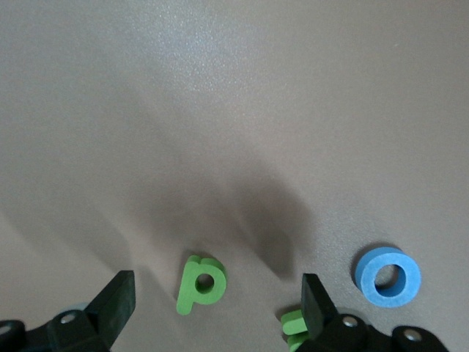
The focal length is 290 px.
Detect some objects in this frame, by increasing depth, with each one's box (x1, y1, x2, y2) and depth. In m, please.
- blue foam ring: [355, 247, 421, 308], 0.153 m
- green foam letter: [177, 255, 227, 315], 0.155 m
- green foam letter: [281, 309, 309, 352], 0.157 m

